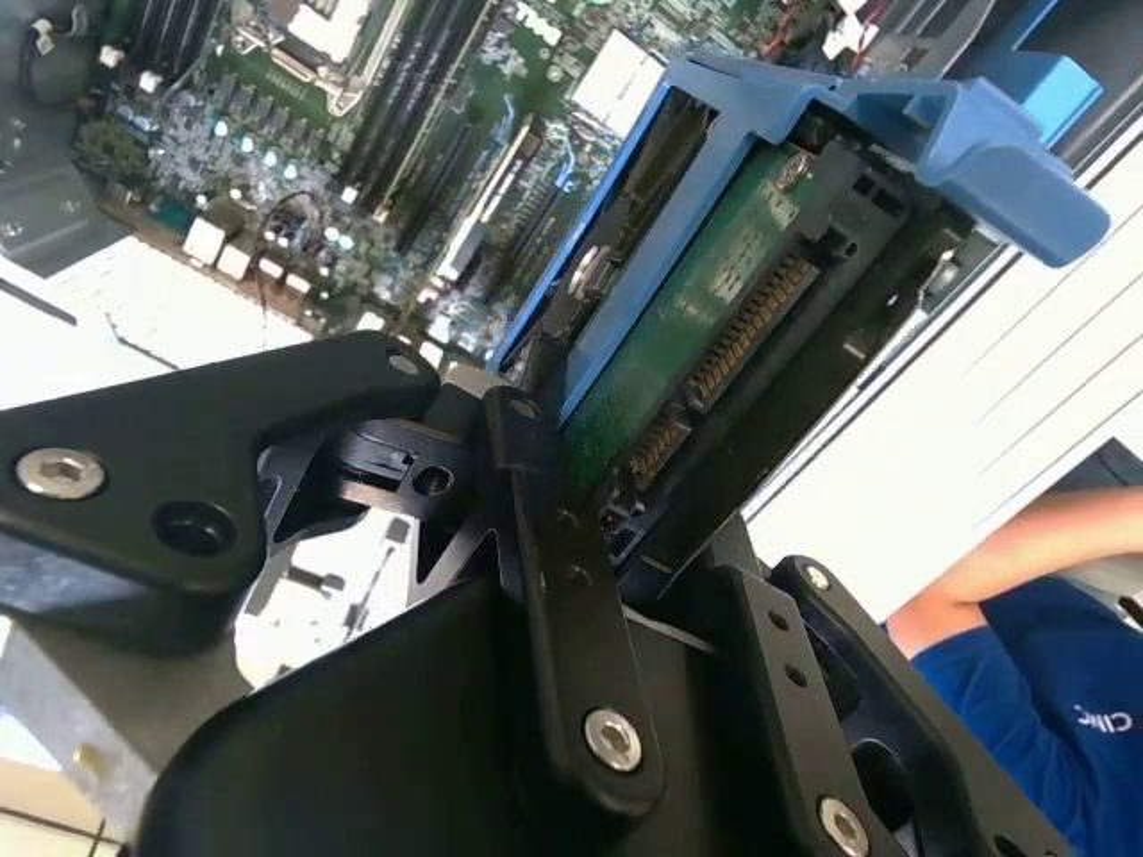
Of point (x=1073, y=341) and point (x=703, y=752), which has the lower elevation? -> Point (x=1073, y=341).
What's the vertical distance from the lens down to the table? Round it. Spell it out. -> Forty-five centimetres.
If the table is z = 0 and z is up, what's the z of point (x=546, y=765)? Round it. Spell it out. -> Forty-two centimetres.
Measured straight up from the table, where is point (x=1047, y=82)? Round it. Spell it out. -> Sixteen centimetres.
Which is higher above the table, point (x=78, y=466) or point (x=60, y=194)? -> Point (x=78, y=466).
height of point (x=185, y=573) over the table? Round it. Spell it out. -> Forty centimetres.
